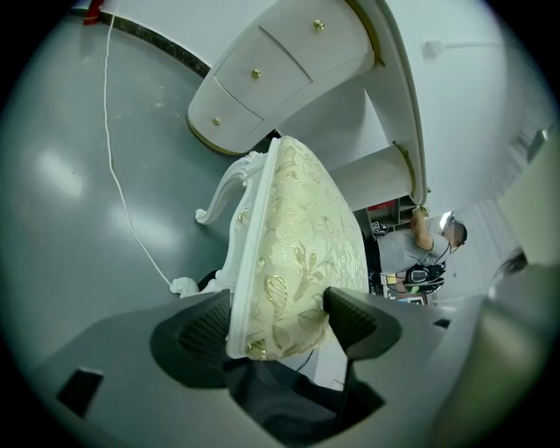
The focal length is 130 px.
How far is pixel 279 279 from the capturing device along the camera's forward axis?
0.322 ft

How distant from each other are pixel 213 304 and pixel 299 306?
0.053 m

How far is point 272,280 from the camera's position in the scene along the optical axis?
0.099m

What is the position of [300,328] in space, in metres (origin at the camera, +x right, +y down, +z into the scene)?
(0.014, 0.071, 0.075)

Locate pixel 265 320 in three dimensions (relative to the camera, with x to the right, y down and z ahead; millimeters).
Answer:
(-9, 58, 68)

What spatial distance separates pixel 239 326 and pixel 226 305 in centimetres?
1.5

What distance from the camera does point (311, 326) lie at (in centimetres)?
7.9

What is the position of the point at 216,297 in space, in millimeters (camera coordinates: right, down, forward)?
(-36, 42, 66)

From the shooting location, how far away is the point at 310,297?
0.274 feet

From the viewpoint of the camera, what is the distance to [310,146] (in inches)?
24.28

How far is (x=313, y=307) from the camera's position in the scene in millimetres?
82

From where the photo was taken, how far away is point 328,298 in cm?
7.9

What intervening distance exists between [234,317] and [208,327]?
0.019 meters

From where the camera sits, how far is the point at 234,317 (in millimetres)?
68

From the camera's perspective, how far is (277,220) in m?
0.108
